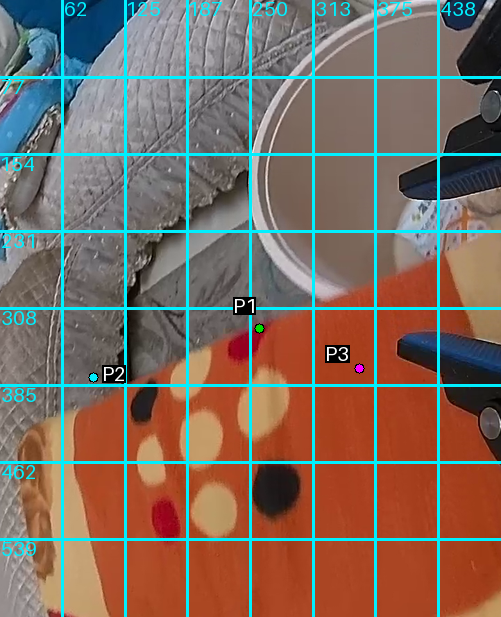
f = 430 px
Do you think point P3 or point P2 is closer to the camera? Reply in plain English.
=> Point P3 is in front.
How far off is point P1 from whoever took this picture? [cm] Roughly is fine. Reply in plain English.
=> Maybe 22 centimeters.
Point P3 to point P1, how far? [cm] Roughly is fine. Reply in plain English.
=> About 7 centimeters.
